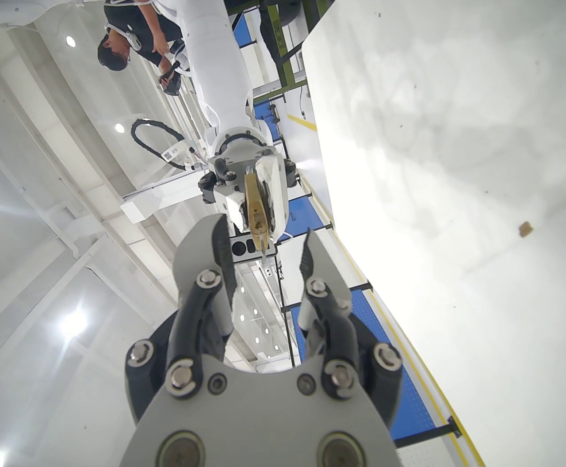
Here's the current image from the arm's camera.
| depth reading for the spot at pixel (250, 202) | 13 cm |
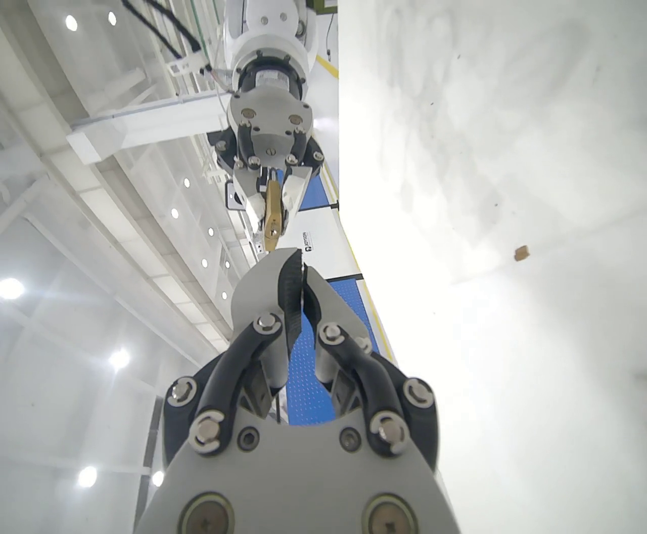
| depth reading for the small brown crumb at (521, 253) | 17 cm |
